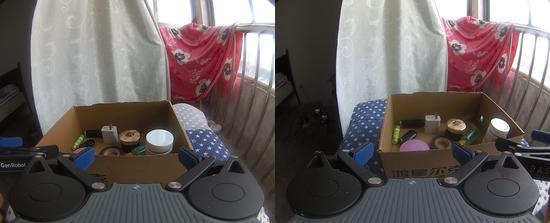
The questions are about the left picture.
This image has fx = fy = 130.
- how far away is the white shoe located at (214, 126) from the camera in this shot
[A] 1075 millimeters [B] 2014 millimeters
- A
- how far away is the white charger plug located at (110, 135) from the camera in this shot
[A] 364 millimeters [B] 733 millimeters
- A
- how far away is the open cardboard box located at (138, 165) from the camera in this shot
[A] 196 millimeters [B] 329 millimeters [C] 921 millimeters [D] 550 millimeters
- A
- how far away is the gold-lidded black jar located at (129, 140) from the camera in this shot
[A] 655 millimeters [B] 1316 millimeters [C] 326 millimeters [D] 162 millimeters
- C
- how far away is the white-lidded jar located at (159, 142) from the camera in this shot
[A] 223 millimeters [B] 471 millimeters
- A
